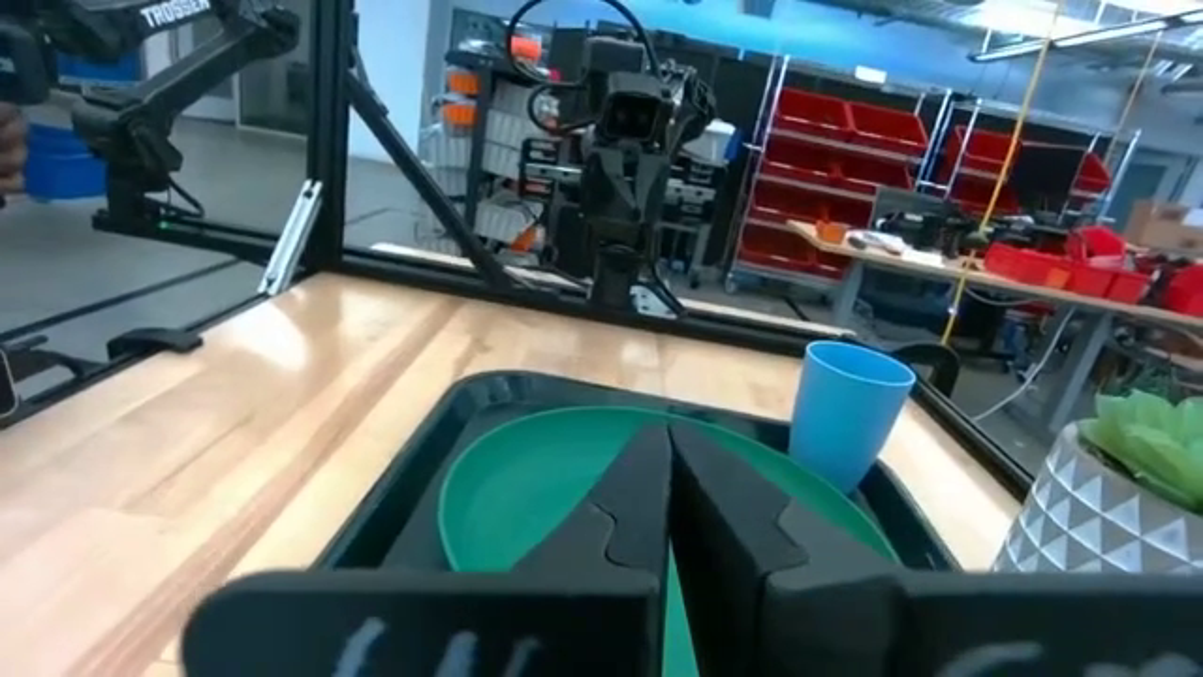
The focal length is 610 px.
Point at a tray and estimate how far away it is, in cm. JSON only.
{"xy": [386, 538], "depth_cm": 31.8}
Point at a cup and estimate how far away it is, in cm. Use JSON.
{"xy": [854, 386], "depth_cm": 40.8}
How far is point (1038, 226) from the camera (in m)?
3.220
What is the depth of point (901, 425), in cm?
60.8
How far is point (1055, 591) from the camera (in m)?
0.034
